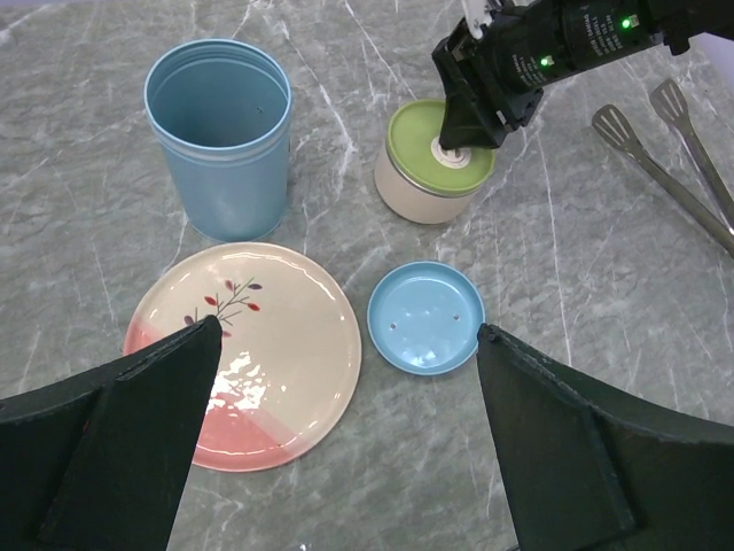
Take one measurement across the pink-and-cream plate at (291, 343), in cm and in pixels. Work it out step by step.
True span ~ 20.9 cm
Opposite edges: (192, 256), (312, 446)
Span in the image = sqrt((312 - 192)**2 + (446 - 256)**2) = 225 px
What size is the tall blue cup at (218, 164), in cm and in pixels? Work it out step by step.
True span ~ 18.0 cm
Opposite edges: (218, 39), (218, 240)
Span in the image = 240 - 39 = 201 px
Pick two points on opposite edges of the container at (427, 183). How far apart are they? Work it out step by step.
True span ~ 11.3 cm
Opposite edges: (388, 126), (466, 204)
Span in the image = sqrt((466 - 388)**2 + (204 - 126)**2) = 110 px
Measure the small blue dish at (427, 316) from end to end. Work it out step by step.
True span ~ 11.4 cm
Opposite edges: (367, 318), (484, 318)
Span in the image = 484 - 367 = 117 px
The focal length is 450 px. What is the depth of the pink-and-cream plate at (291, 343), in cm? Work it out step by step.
Depth = focal length * true span / span in the image = 450 * 20.9 / 225 = 41.8 cm
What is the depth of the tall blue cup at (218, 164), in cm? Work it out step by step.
Depth = focal length * true span / span in the image = 450 * 18.0 / 201 = 40.3 cm
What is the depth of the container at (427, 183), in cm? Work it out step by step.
Depth = focal length * true span / span in the image = 450 * 11.3 / 110 = 46.2 cm
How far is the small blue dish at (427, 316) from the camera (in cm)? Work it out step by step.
Depth = focal length * true span / span in the image = 450 * 11.4 / 117 = 43.8 cm
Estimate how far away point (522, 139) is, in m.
0.577
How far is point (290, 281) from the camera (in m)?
0.443
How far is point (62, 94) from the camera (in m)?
0.478
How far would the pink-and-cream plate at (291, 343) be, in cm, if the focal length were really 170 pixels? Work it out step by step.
Depth = focal length * true span / span in the image = 170 * 20.9 / 225 = 15.8 cm
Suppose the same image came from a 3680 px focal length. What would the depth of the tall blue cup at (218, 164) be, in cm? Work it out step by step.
Depth = focal length * true span / span in the image = 3680 * 18.0 / 201 = 329.6 cm
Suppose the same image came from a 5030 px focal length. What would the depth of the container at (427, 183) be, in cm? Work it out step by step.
Depth = focal length * true span / span in the image = 5030 * 11.3 / 110 = 516.7 cm
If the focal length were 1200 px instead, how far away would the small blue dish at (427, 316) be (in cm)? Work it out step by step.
Depth = focal length * true span / span in the image = 1200 * 11.4 / 117 = 116.9 cm
